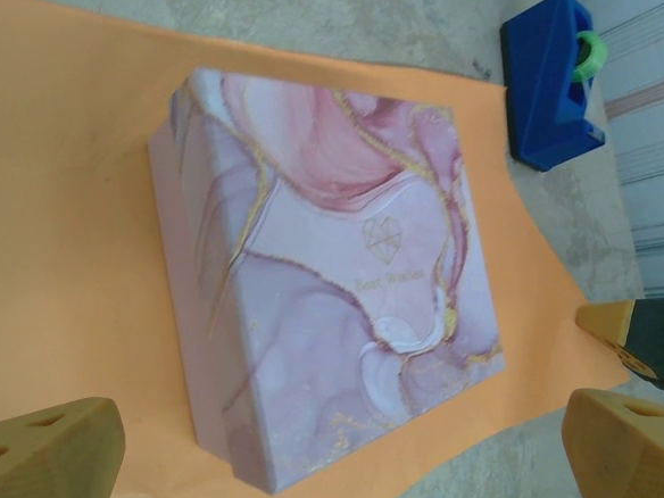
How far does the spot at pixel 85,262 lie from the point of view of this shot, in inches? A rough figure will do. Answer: 7 inches, roughly.
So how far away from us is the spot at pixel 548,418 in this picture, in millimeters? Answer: Maybe 394 millimeters.
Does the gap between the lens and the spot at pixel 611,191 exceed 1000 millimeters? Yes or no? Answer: No.
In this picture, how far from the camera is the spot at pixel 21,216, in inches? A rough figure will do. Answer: It's 7 inches away.
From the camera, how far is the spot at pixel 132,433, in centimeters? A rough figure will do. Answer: About 18 centimeters.
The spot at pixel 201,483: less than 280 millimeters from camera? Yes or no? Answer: Yes.
